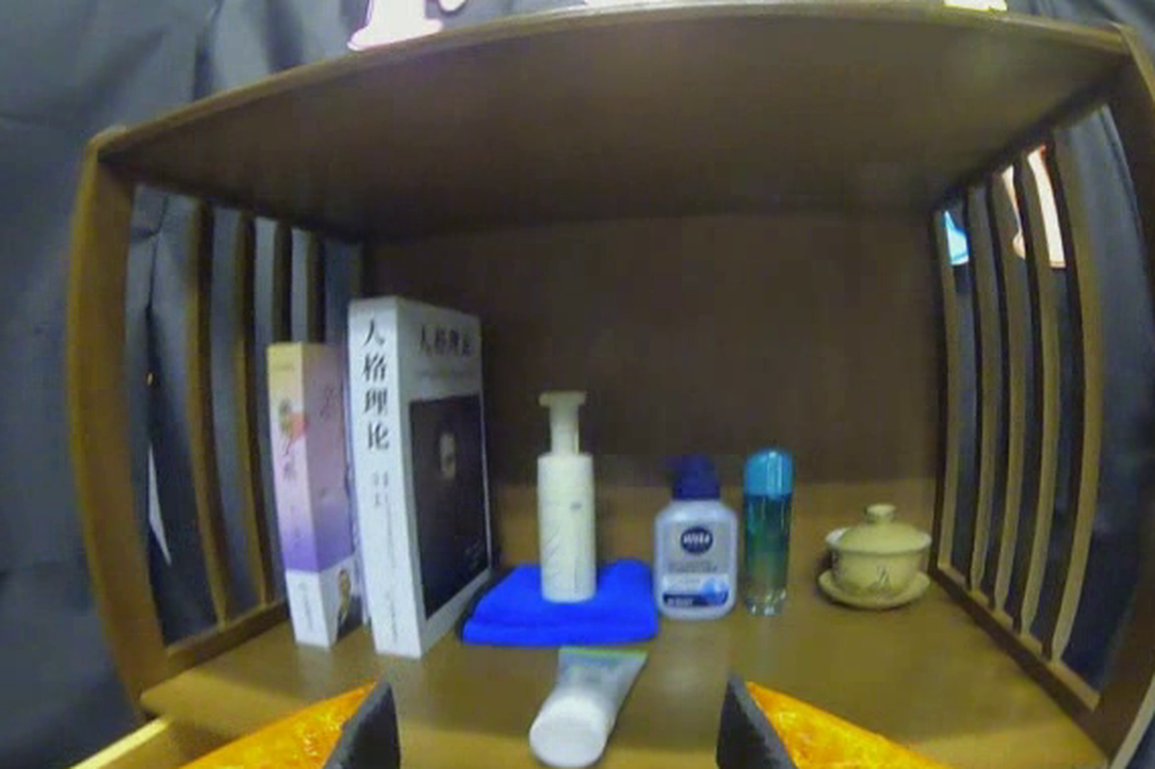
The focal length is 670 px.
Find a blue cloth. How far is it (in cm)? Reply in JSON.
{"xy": [522, 611], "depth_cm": 44.2}
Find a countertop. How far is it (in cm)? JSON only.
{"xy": [877, 690], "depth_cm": 33.0}
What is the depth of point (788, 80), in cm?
27.3
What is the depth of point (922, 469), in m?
0.524
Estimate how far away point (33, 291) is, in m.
0.697
